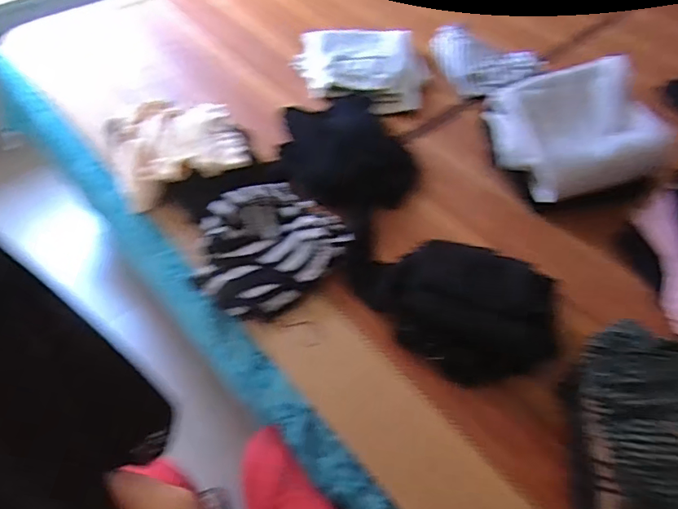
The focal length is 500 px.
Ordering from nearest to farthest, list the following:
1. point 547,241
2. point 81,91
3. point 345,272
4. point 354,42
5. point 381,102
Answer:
1. point 345,272
2. point 547,241
3. point 381,102
4. point 354,42
5. point 81,91

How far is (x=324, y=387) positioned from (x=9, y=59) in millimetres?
1080

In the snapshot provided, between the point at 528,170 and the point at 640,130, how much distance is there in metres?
0.180

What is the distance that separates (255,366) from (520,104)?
24.00 inches

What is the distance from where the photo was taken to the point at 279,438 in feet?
2.064

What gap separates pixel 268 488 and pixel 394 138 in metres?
0.665

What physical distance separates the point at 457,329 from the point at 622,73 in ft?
1.750

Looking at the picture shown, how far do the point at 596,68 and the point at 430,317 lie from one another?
544 mm

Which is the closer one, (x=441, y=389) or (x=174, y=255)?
(x=441, y=389)

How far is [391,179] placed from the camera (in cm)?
90.2

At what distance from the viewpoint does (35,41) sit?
119.0cm

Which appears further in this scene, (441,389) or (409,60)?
(409,60)

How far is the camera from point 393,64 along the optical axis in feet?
3.533

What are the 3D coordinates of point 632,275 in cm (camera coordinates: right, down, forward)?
(44.2, 3.1, 74.9)

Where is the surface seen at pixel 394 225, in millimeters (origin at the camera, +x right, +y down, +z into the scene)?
(93, -48, 833)

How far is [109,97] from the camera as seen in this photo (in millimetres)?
1274

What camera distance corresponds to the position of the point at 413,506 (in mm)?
590

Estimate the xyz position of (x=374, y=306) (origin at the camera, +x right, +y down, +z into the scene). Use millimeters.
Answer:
(51, 75, 719)

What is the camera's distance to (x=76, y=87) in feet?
4.069

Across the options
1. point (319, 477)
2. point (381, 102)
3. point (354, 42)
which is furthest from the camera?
point (354, 42)

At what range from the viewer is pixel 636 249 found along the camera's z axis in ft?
2.526

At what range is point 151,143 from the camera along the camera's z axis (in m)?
0.838

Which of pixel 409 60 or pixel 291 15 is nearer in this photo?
pixel 409 60
